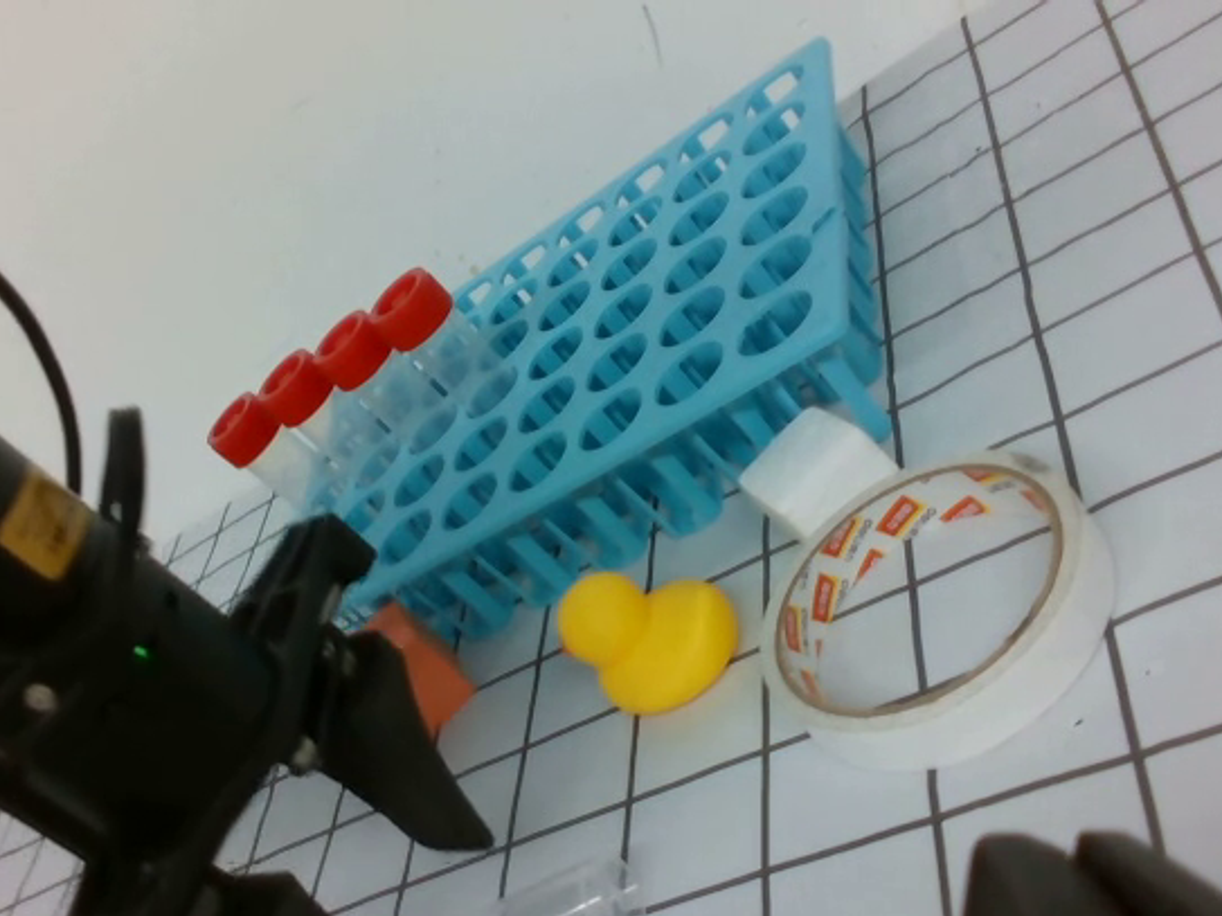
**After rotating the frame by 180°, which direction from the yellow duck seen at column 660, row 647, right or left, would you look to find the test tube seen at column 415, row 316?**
Right

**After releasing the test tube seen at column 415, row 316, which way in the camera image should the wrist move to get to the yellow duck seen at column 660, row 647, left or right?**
Right

